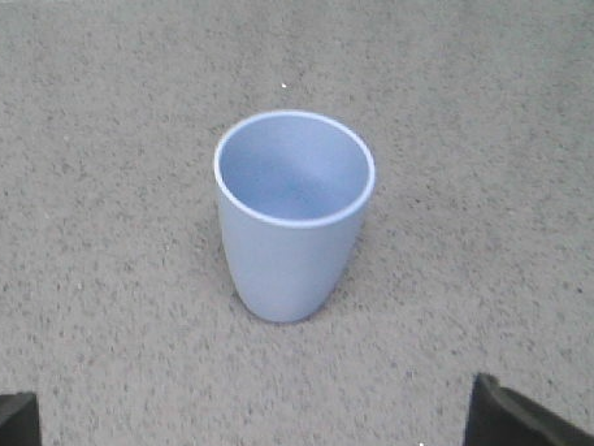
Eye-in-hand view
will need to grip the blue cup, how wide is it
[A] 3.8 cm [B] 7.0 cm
[B]
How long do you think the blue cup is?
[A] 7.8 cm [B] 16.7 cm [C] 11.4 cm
[C]
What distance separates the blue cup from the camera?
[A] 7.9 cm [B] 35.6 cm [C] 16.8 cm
[B]
